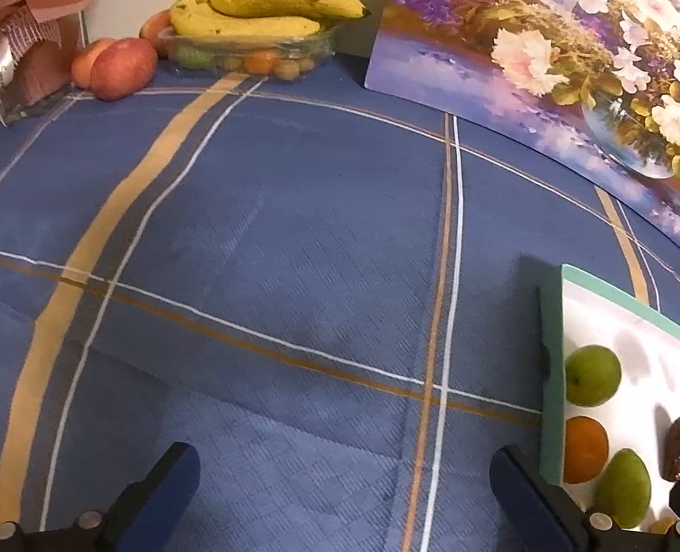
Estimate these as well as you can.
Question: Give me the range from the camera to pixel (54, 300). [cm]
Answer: Close to 16.5 cm.

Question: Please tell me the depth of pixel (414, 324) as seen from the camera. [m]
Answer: Pixel (414, 324) sits about 0.193 m away.

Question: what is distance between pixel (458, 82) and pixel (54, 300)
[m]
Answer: About 0.393 m, straight-line.

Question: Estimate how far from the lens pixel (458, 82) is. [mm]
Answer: Close to 309 mm.

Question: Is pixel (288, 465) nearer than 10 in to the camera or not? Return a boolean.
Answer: True

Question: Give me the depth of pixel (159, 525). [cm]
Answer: Roughly 6.3 cm.

